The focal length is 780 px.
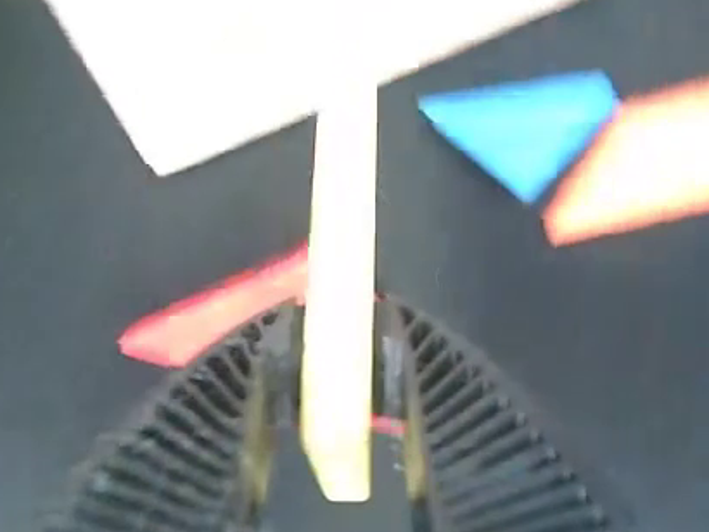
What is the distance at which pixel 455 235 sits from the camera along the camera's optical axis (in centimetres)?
21.5

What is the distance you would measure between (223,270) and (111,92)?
0.06 meters

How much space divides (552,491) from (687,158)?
139 millimetres

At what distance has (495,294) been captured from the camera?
224 millimetres

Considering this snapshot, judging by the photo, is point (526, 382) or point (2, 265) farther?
point (526, 382)

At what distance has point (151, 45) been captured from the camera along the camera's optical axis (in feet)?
0.62

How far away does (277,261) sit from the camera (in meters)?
0.21

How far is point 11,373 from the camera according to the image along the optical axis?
226 millimetres

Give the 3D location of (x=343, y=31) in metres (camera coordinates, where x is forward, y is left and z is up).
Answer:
(0.189, 0.003, 0.057)

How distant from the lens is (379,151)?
20.4cm

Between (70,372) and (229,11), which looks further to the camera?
(70,372)

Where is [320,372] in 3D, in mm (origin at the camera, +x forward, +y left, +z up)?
(121, 5, -16)

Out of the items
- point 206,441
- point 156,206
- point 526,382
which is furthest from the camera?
point 526,382

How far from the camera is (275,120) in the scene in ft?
0.65

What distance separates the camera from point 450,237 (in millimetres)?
216

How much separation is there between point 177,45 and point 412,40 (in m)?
0.06

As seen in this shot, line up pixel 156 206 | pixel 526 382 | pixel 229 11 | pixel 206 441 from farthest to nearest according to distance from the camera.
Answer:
pixel 526 382
pixel 156 206
pixel 229 11
pixel 206 441

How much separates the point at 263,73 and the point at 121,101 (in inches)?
1.40

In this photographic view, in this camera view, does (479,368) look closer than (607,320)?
Yes

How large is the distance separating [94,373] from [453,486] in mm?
160

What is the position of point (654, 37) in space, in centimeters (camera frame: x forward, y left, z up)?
(19.5, -7.6, 5.8)

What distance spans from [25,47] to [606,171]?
14.7cm

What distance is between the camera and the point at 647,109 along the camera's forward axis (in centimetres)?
19.7
